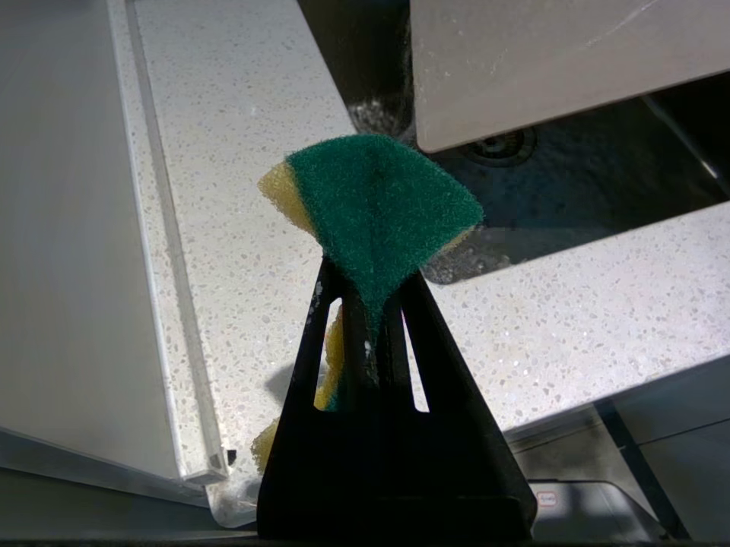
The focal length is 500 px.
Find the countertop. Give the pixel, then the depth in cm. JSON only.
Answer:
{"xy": [247, 153], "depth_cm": 38.9}

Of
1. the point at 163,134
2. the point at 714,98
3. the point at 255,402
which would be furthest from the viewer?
the point at 714,98

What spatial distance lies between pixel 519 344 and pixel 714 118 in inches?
22.22

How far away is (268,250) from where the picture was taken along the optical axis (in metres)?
0.345

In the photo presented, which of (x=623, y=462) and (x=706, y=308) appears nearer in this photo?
(x=706, y=308)

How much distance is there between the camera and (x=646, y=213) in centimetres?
65.4

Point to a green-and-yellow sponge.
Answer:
(372, 206)

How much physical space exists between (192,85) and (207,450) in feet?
1.028

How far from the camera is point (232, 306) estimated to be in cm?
32.4

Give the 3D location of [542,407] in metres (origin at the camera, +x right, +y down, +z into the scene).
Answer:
(0.103, 0.079, 0.297)

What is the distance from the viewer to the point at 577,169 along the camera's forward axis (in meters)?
0.687

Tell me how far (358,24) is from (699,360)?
1.713 feet

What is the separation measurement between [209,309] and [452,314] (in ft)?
0.524

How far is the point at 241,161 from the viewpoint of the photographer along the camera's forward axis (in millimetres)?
384

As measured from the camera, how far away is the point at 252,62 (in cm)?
44.0

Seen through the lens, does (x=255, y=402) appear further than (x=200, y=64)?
No

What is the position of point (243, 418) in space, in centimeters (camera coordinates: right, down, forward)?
(-7.3, 8.7, 28.9)

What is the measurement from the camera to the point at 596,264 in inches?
13.55

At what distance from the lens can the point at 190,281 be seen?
0.331 metres
